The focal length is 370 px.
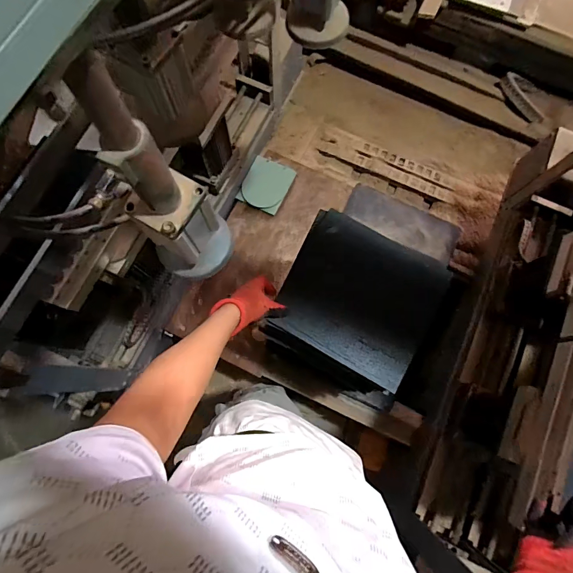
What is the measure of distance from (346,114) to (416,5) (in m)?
0.481

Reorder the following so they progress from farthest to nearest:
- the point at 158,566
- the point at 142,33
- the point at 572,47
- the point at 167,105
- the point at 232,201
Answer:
the point at 572,47 > the point at 232,201 > the point at 167,105 > the point at 142,33 > the point at 158,566

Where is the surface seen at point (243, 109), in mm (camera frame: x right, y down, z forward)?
(-132, -539, 1111)

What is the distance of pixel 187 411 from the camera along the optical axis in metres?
0.427

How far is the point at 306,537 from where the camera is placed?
222 mm

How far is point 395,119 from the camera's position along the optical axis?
174.0cm

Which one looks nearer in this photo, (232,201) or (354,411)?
(354,411)

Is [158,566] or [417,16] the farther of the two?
[417,16]

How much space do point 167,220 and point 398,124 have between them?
1.685 m

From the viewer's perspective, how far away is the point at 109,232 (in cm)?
71.1

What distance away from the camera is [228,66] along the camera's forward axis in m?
1.073

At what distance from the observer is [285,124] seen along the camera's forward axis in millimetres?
1469

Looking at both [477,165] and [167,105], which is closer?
[167,105]

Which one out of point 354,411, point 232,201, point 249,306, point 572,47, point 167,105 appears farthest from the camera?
point 572,47

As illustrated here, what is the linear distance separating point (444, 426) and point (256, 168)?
96.7cm

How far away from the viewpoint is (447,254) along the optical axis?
1181 mm

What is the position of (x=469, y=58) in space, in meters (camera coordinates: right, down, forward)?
(0.817, -1.016, 1.627)

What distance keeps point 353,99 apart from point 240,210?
959 millimetres

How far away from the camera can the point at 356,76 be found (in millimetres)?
1714

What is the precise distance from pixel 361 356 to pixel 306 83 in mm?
1537

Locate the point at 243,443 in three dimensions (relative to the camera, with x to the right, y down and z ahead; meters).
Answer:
(-0.054, 0.196, 0.455)

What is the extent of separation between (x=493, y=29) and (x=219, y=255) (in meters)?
1.740

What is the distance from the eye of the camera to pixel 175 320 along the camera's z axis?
1.117 meters
